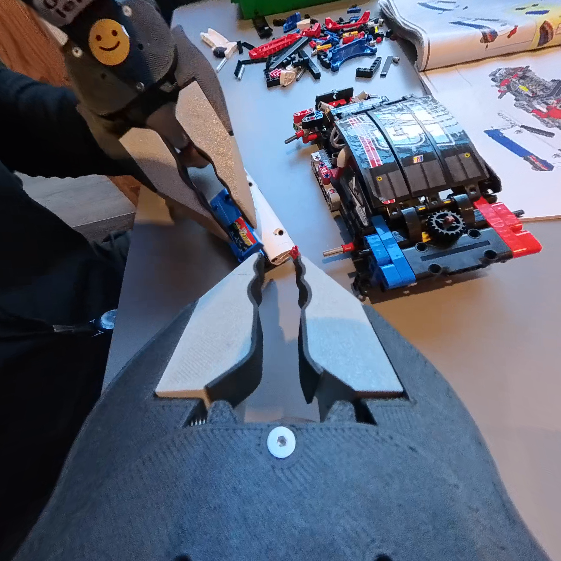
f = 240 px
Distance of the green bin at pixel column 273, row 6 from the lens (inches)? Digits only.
18.1
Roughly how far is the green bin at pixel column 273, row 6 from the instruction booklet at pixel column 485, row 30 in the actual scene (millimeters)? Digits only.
397
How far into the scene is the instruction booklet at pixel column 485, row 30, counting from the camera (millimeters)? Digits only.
275
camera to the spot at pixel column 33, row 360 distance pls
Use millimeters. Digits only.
192
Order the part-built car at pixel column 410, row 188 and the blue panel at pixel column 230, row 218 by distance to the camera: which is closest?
part-built car
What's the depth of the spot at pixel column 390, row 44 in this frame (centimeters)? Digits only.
35.2
